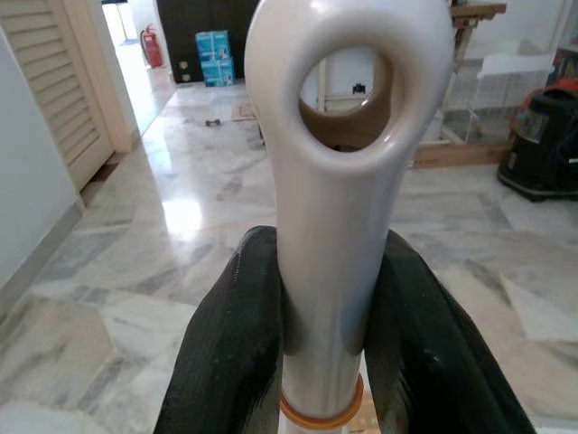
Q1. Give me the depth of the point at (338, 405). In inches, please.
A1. 3.9 in

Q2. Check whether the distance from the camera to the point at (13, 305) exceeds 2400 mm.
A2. nope

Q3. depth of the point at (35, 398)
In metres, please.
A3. 0.886 m

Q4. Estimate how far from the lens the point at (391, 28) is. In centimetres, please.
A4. 7.2 cm

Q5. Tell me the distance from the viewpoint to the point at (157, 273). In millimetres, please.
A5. 1233 mm

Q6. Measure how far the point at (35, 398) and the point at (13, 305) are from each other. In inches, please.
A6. 15.0 in

